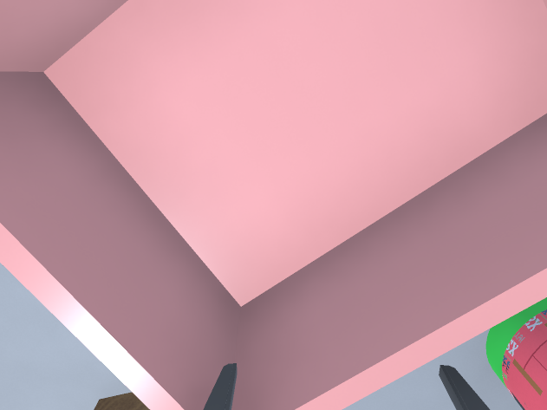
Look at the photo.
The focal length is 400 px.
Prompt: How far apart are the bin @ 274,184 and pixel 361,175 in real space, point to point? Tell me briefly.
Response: Roughly 3.8 cm.

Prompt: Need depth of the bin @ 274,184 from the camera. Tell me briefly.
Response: Roughly 17.5 cm.

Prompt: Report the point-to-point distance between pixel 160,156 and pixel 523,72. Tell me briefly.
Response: approx 15.2 cm

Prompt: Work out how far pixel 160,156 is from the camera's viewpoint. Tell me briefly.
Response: 17.0 cm or so.

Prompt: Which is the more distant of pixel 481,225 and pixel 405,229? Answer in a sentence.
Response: My answer is pixel 405,229.

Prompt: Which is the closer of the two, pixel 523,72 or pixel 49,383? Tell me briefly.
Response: Pixel 523,72, I think.

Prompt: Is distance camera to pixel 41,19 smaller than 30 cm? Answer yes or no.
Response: Yes.

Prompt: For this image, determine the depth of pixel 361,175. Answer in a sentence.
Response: The camera is 17.4 cm from pixel 361,175.

